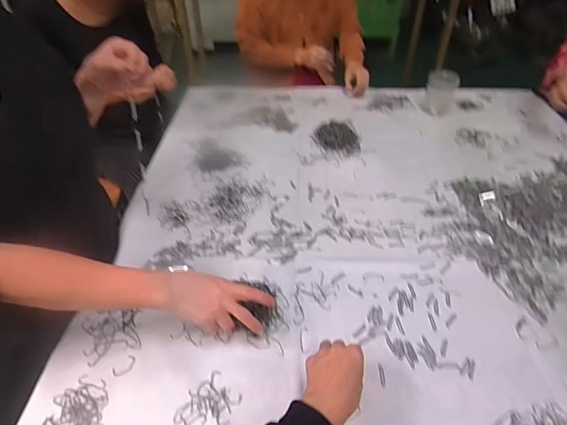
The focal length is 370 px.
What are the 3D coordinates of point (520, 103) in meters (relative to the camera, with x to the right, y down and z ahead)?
(0.760, -0.350, 1.190)

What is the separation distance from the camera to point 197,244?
0.765m

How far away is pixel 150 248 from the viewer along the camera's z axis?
2.460 feet

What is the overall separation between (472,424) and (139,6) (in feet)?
4.099

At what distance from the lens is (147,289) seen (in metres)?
0.521

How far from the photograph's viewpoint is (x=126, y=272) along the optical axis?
0.516 meters

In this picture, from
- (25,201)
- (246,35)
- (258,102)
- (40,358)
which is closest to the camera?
(25,201)

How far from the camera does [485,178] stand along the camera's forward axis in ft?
3.014

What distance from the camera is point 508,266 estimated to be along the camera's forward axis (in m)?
0.719

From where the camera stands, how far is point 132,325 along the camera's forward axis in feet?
2.039

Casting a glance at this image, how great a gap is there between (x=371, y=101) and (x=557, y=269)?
0.749 meters

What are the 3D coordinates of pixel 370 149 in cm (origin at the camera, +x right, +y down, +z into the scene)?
(24.3, -17.5, 103.2)

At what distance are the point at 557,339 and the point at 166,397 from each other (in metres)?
0.624

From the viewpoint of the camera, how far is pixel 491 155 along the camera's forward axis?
102.7 cm

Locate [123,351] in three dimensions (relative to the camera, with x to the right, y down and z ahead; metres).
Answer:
(-0.253, 0.220, 0.586)

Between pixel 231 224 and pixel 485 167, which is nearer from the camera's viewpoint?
pixel 231 224

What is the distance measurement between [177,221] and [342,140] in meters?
0.507

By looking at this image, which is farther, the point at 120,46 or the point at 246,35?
the point at 246,35

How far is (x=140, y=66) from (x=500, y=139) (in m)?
0.965

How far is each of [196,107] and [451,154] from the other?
0.815 metres

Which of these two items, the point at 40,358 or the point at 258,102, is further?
the point at 258,102

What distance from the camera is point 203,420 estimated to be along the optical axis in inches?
20.11

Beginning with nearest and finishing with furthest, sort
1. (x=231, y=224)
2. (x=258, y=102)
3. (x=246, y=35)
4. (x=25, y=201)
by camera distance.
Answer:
(x=25, y=201) < (x=231, y=224) < (x=258, y=102) < (x=246, y=35)
